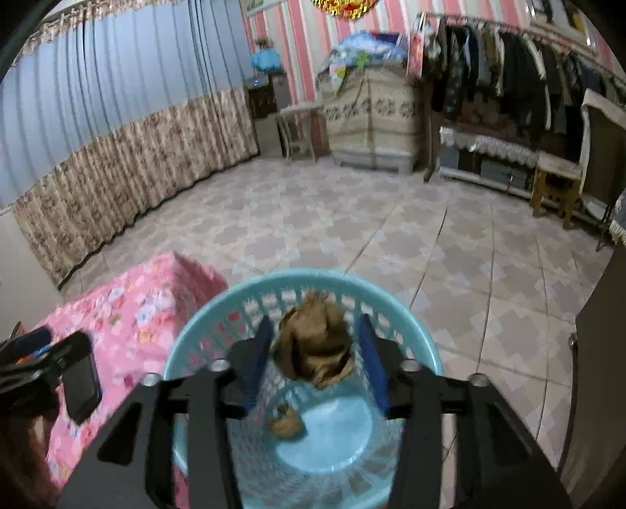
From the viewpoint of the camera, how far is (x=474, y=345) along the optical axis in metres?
0.623

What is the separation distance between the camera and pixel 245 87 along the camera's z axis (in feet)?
7.431

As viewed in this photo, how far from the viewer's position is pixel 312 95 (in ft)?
7.211

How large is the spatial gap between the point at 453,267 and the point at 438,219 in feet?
1.322

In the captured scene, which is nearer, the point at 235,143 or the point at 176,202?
the point at 176,202

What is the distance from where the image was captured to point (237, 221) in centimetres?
149.8

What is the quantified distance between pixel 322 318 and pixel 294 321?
1.3 cm

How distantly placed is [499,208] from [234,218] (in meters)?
1.793

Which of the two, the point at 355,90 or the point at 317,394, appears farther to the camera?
the point at 355,90

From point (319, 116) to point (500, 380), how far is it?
8.337 ft

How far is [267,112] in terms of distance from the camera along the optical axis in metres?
2.327

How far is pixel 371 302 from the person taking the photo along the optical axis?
23.7 centimetres

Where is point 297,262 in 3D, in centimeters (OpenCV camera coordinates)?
(-7.8, 2.2, 108.9)

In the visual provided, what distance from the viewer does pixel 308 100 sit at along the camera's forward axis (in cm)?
226.0

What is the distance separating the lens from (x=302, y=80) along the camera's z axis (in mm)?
2123

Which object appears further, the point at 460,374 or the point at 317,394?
the point at 460,374

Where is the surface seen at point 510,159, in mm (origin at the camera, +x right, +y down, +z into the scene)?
(1398, -697, 1179)

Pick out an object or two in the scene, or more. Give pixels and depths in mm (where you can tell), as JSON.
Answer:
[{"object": "crumpled brown paper wad", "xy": [313, 349], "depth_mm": 108}, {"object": "light blue basket", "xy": [411, 329], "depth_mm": 193}, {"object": "clothes rack", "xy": [509, 69]}, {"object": "cabinet", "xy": [371, 117], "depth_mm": 1581}]
